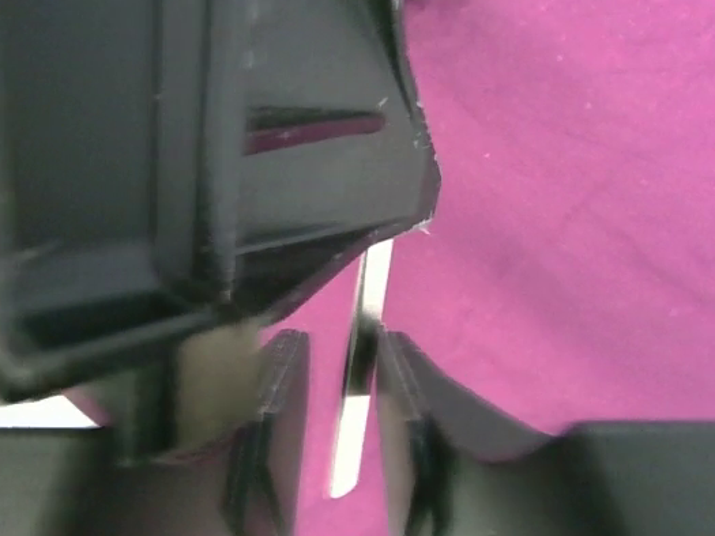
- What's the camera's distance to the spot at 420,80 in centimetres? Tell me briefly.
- Estimated at 29.6 cm.
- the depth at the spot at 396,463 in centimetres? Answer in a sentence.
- It's about 9.8 cm away.
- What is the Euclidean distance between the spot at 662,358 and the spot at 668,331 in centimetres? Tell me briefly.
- roughly 1.6 cm
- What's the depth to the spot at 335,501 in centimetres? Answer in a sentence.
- I'd say 34.6 cm.
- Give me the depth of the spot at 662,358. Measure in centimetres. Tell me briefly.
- Roughly 31.4 cm from the viewpoint.
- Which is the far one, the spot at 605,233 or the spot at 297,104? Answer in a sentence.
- I think the spot at 605,233.
